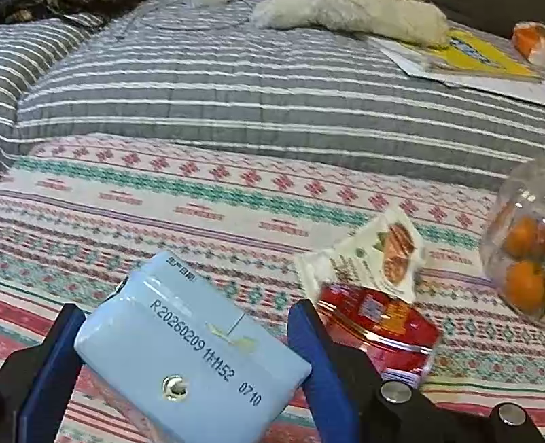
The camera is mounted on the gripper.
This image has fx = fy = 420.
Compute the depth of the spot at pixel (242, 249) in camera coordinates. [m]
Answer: ~0.315 m
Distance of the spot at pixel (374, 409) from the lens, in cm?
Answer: ~7.8 cm
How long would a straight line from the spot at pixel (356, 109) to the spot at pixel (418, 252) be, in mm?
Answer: ~175 mm
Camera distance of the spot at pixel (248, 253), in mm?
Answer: ~312 mm
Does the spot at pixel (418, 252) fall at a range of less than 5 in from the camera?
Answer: no
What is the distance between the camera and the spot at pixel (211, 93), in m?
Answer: ~0.412 m
